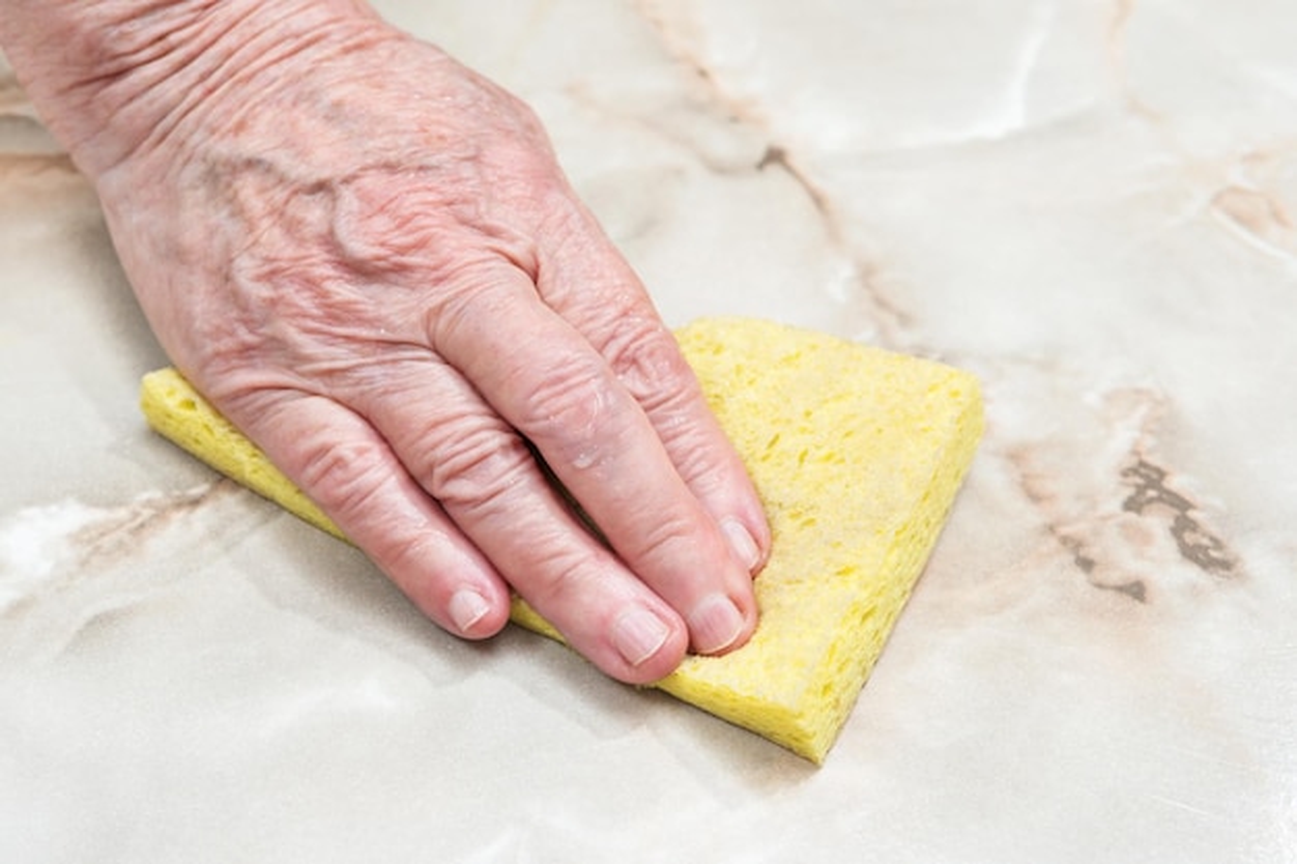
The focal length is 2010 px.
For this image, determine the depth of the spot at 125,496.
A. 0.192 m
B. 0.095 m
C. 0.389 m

C. 0.389 m

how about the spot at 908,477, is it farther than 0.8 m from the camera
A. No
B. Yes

A. No

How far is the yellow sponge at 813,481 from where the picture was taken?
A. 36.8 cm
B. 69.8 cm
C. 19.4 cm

A. 36.8 cm

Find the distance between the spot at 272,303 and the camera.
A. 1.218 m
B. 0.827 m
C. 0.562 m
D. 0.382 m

D. 0.382 m

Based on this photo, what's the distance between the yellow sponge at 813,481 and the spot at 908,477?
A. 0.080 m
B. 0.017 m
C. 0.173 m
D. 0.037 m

B. 0.017 m

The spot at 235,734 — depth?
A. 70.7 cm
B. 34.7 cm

B. 34.7 cm

